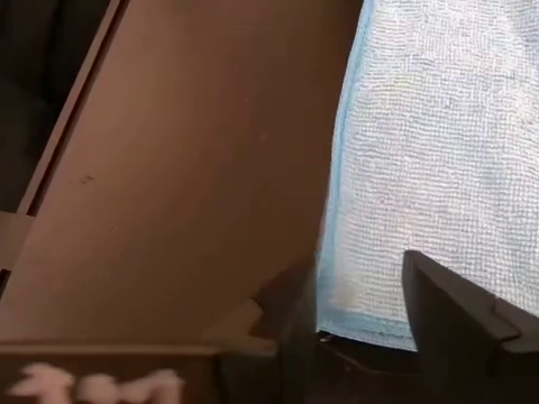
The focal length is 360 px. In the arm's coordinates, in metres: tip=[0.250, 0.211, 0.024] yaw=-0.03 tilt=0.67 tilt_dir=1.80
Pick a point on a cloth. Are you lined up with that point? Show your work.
Cloth: pixel (508, 145)
Where the gripper would land if it went straight down: (367, 274)
Offset right in the image ≈ 0.058 m
Offset up in the image ≈ 0.050 m
Image right, in the arm's axes = (cos(yaw), sin(yaw)) = (cos(-0.03), sin(-0.03)) = (1.000, -0.030)
Image up, in the arm's axes = (-sin(yaw), cos(yaw)) = (0.030, 1.000)
Move = offset right × image right + offset up × image up = 0.058 × (1.000, -0.030) + 0.050 × (0.030, 1.000) = (0.060, 0.048) m
New position = tip + move = (0.250, 0.211) + (0.060, 0.048) = (0.310, 0.259) m
Distance to move = √(0.060² + 0.048²) = 0.077 m
Lined up (within 0.02 m)? 0.077 ≥ 0.02, so no
